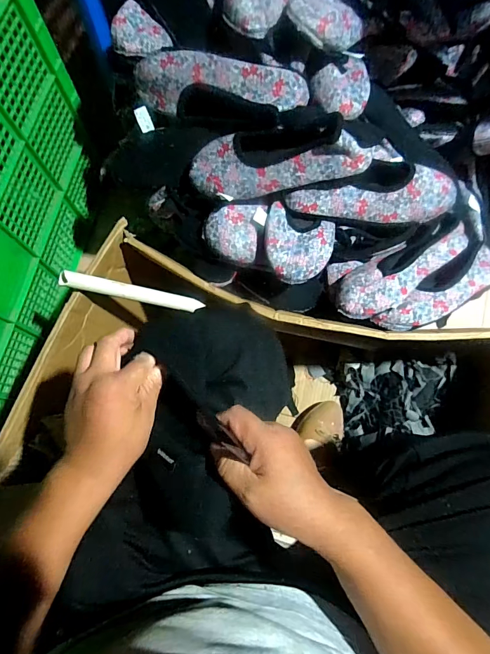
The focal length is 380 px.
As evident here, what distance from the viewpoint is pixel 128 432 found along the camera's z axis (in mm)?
335

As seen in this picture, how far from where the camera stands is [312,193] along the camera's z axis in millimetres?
567

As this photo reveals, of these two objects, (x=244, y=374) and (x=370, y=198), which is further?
(x=370, y=198)

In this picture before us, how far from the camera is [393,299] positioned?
604 mm

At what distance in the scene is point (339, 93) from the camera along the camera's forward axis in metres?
0.588

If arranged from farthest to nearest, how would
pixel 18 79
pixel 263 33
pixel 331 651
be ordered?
pixel 18 79 > pixel 263 33 > pixel 331 651

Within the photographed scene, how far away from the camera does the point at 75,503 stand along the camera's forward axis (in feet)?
1.034

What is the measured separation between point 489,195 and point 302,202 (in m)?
0.542

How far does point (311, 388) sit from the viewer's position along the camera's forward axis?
833 millimetres

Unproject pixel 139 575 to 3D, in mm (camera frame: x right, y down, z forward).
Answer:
(-102, 240, 370)

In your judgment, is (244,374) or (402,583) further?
(244,374)

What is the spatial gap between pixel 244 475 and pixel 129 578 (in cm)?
17.6

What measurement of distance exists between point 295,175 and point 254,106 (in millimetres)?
118

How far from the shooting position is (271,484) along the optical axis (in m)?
0.297

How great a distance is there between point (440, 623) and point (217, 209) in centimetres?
53.3

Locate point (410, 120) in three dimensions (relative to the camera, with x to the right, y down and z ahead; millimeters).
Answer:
(292, -364, 675)

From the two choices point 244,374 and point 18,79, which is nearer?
point 244,374

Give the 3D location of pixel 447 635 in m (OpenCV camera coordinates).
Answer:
(0.151, 0.230, 0.286)

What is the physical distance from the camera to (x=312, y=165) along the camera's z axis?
0.527m

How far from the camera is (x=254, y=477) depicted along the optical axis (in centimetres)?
30.4

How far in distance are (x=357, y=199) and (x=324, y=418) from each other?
42.2 cm

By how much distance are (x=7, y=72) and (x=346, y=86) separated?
0.545 meters

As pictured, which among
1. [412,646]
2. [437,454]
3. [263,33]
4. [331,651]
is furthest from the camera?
[263,33]
